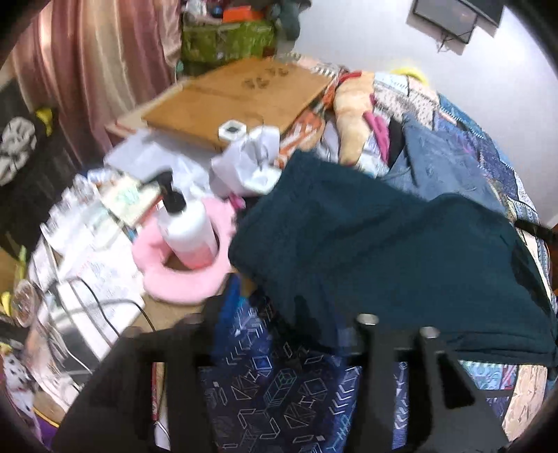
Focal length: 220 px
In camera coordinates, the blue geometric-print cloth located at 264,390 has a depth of 11.5cm.
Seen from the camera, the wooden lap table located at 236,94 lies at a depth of 44.4cm.
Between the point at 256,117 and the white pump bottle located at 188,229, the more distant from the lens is the point at 256,117.
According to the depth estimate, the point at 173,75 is 102.5cm from the camera.
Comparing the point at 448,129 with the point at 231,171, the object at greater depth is the point at 448,129.
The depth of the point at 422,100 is 51.0cm.
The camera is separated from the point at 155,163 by 40.9cm.
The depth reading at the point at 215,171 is 34.0cm.
